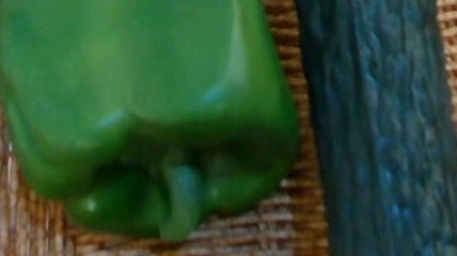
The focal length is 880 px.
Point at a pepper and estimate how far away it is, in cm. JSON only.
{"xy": [150, 112], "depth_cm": 19.3}
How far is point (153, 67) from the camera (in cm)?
19.5
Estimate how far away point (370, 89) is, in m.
0.20
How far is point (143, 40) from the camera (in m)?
0.20
